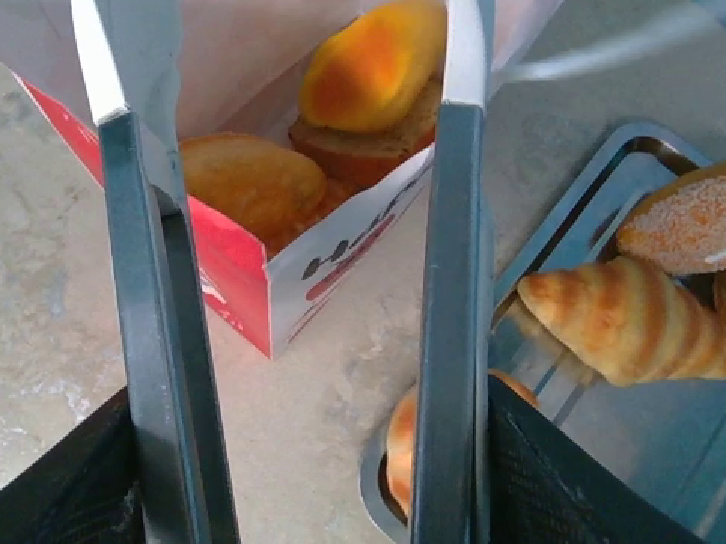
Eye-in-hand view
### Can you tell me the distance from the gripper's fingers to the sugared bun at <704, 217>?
14.8 inches.

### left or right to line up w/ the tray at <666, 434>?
Right.

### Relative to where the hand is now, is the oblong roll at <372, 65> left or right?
Right.

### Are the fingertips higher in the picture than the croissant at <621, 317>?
No.

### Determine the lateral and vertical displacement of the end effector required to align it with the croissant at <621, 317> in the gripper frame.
7.4 inches right; 6.0 inches down.

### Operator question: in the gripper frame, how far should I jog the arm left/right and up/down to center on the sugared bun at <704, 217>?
9.8 inches right; 4.2 inches down.

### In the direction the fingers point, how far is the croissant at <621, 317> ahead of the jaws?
8.6 inches.

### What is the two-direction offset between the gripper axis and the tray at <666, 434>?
9.2 inches right; 9.4 inches down.

